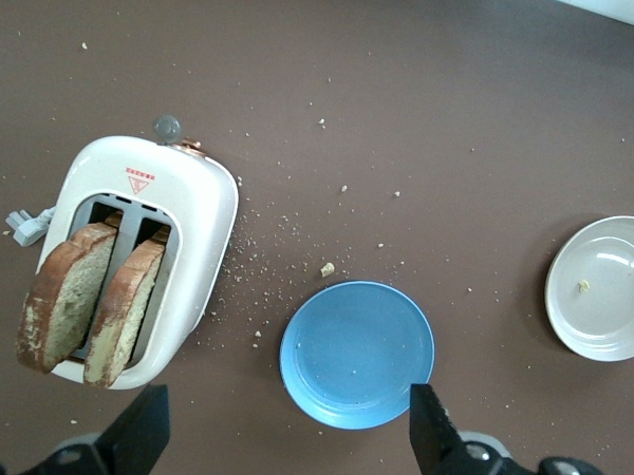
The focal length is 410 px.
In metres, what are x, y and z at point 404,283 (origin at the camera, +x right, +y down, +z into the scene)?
(0.114, 0.060, 0.535)

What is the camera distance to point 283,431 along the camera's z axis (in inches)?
21.52

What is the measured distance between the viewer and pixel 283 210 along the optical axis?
51.0cm

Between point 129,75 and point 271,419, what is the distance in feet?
1.52

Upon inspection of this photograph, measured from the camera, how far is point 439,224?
528 millimetres

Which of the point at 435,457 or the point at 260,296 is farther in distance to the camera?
the point at 260,296

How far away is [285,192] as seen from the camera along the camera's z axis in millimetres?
507

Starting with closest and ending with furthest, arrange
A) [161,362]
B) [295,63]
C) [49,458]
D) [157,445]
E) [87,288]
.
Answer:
1. [49,458]
2. [157,445]
3. [87,288]
4. [161,362]
5. [295,63]

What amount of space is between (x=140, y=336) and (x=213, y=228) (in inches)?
4.47

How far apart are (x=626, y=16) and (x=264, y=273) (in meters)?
0.55

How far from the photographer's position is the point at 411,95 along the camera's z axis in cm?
50.4

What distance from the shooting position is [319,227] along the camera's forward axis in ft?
1.69

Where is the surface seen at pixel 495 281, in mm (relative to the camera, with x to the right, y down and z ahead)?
(237, 58, 544)

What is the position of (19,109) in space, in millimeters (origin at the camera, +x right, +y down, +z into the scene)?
(-344, -148, 468)

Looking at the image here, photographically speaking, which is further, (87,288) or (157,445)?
(87,288)

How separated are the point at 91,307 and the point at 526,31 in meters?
0.57

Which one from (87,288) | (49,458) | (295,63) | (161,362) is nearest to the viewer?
(49,458)

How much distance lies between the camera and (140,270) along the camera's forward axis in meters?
0.30

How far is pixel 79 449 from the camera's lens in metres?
0.11

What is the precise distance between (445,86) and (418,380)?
378mm

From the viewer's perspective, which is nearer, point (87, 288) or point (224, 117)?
point (87, 288)

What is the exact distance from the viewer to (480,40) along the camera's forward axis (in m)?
0.50

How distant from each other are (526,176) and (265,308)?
378mm
